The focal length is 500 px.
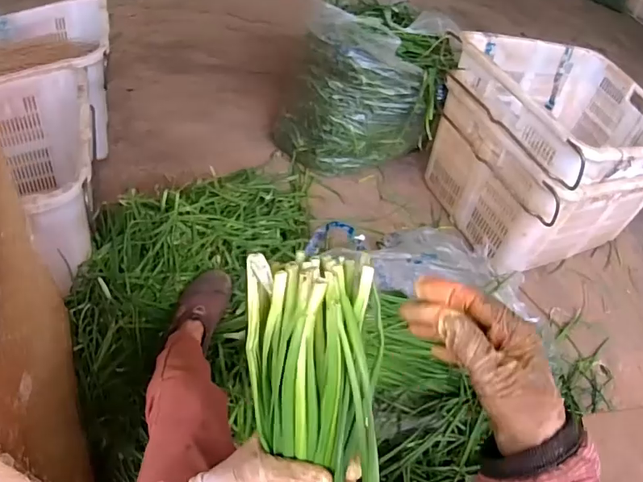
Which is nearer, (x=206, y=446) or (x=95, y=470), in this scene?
(x=206, y=446)

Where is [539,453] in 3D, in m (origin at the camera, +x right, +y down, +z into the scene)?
(0.134, 0.122, 0.257)

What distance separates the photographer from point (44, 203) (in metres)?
0.707

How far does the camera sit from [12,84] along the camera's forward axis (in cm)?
96.6

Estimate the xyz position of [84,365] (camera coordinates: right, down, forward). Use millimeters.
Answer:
(-434, 221, 811)

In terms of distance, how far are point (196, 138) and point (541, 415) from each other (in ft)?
4.188

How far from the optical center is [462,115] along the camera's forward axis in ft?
3.792

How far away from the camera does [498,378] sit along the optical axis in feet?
0.906

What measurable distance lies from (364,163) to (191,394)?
38.81 inches

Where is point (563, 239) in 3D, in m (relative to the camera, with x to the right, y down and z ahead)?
(0.623, -0.020, 1.168)

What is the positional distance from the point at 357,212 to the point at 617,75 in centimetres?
100.9

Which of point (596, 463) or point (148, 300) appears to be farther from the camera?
point (148, 300)

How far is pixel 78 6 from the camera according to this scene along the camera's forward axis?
52.19 inches

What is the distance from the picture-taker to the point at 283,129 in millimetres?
1388

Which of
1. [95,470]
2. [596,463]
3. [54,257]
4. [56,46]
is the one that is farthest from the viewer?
[56,46]

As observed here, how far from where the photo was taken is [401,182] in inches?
55.55

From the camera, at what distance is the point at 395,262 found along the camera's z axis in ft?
3.392

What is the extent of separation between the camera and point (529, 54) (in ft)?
4.069

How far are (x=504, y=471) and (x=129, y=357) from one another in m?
0.763

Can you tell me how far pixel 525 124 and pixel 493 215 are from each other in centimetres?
27.3

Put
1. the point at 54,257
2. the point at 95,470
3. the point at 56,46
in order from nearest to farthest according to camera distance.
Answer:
the point at 95,470, the point at 54,257, the point at 56,46

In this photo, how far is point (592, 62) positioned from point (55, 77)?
4.968ft

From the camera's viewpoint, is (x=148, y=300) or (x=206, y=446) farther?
(x=148, y=300)
